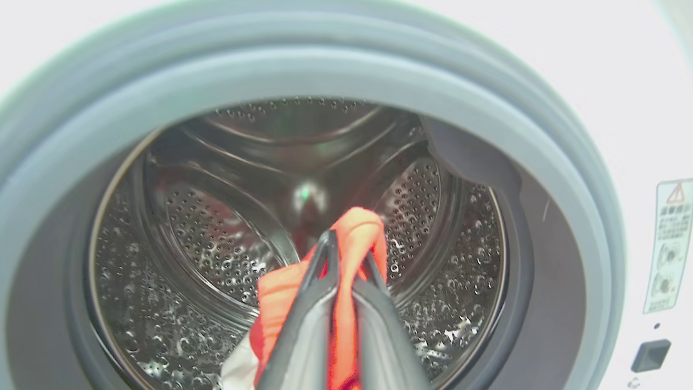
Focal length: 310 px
the warning sticker seen at <670, 245> distance to camera (centimetres) = 12.5
the spot at <78, 304> depth from viewpoint (centimetres) = 17.1
camera range to the spot at <567, 20> (centimetres) = 9.2
straight-line distance the spot at <237, 27> to the spot at <650, 52> (centimetres) = 13.5
d(the warning sticker seen at <670, 245>, the spot at <567, 20>) (centimetres) = 11.0
the spot at <650, 52> camera distance (centimetres) = 9.6
